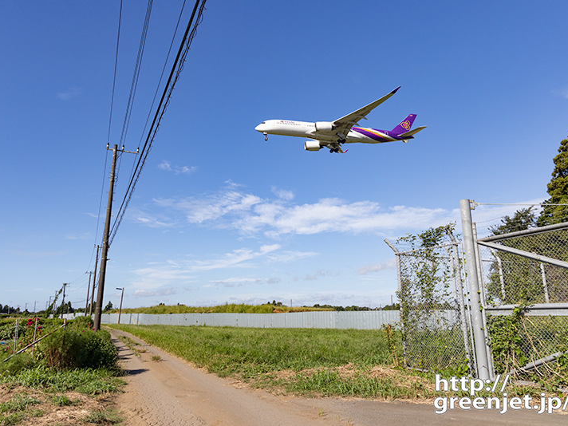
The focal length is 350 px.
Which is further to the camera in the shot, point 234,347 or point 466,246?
point 234,347

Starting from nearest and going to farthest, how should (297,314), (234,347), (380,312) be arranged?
(234,347)
(380,312)
(297,314)

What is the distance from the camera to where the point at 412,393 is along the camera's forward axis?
6.48 m

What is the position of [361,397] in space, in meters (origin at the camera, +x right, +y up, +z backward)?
(1.45, -3.45, -6.58)

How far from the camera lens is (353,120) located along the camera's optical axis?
12.4 m

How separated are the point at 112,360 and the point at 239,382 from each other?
4.46m

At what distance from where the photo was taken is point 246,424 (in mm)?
5469

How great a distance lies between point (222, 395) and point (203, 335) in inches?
589

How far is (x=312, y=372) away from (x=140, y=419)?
14.0 ft

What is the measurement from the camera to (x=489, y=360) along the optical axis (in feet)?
22.5

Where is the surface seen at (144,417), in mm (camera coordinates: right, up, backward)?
(-2415, -3539, -5960)

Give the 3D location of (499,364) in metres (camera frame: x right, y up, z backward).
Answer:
(4.11, -2.90, -6.80)

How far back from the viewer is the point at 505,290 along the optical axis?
6968 mm

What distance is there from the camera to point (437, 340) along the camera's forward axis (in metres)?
7.93

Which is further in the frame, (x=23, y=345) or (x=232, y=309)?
(x=232, y=309)

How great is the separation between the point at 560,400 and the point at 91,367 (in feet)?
34.6

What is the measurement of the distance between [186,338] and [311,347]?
26.7 ft

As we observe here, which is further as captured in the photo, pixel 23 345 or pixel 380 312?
pixel 380 312

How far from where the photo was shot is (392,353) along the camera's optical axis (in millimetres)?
8941

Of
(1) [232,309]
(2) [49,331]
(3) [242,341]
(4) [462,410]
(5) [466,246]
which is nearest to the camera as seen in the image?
(4) [462,410]

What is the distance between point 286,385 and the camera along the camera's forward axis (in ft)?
25.2

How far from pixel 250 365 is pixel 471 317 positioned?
6.02 meters

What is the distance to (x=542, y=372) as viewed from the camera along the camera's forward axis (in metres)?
6.36
